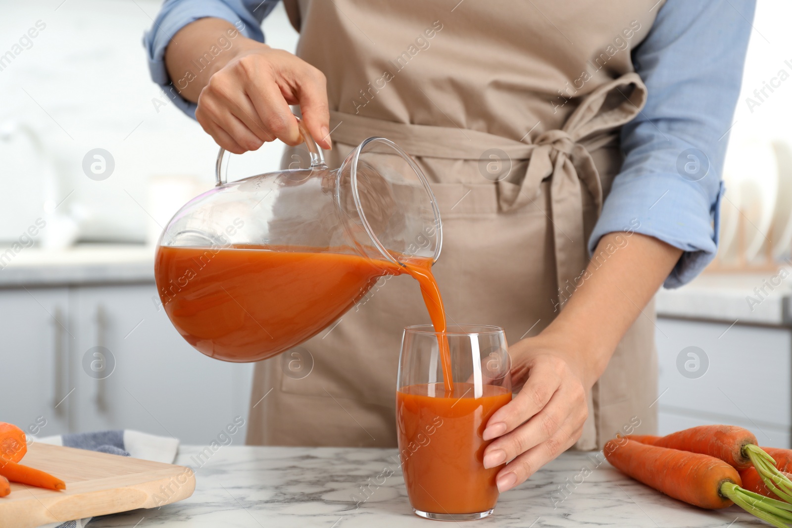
In camera coordinates, the glass jug has a depth of 822 mm.
Looking through the camera, the drinking glass is about 805 mm away.
The range from the camera to the spot at pixel (x=647, y=135) is 1109 mm.
The spot at pixel (x=700, y=99) lies at roughly 1093 mm from the camera.
The distance between the lens and the spot at pixel (x=510, y=283) is 1095 mm.
